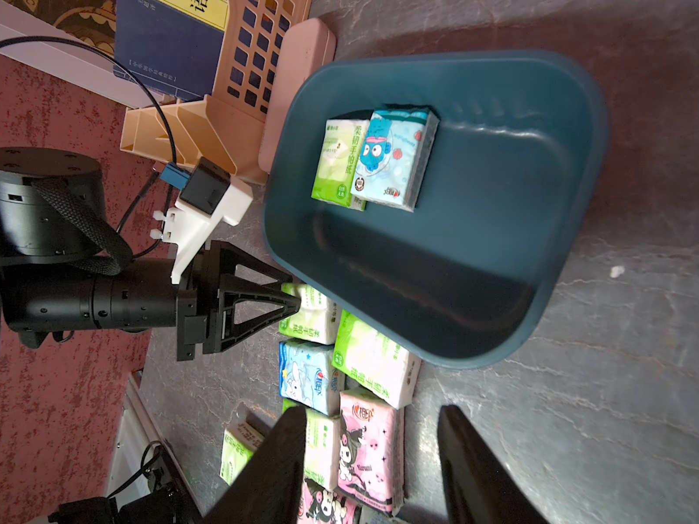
the surface at (x=216, y=388) distance from lens - 44 centimeters
the surface at (x=641, y=492) to the surface at (x=194, y=213) dist - 32 centimeters
the surface at (x=194, y=213) depth - 23 centimeters
the surface at (x=205, y=310)–the surface at (x=451, y=192) distance - 22 centimeters
estimated 3D distance, the surface at (x=570, y=337) to the surface at (x=216, y=388) - 44 centimeters
range to the surface at (x=205, y=310) - 25 centimeters
the surface at (x=641, y=492) depth - 15 centimeters
distance from camera to the surface at (x=555, y=301) - 18 centimeters
